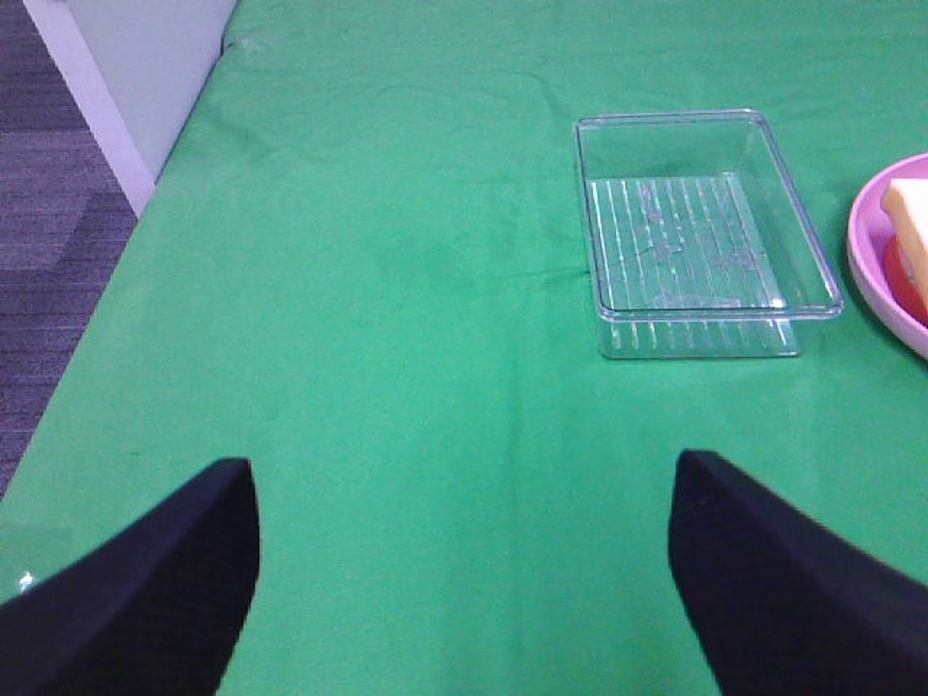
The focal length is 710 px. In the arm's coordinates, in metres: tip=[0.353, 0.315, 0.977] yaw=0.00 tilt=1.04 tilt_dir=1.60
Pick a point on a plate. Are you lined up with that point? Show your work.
Plate: at (870, 283)
Where the gripper would land if lowered vertically: below the image
Error right in the image ≈ 0.238 m
Error up in the image ≈ 0.232 m
Image right, in the arm's axes = (cos(yaw), sin(yaw)) = (cos(0.00), sin(0.00)) = (1.000, 0.000)
Image up, in the arm's axes = (-sin(yaw), cos(yaw)) = (0.000, 1.000)
Move = error right × image right + error up × image up = 0.238 × (1.000, 0.000) + 0.232 × (0.000, 1.000) = (0.238, 0.232) m
Target = tip + move = (0.353, 0.315) + (0.238, 0.232) = (0.591, 0.547) m
Distance to move = √(0.238² + 0.232²) = 0.332 m
Lined up (within 0.02 m)? 0.332 ≥ 0.02, so no
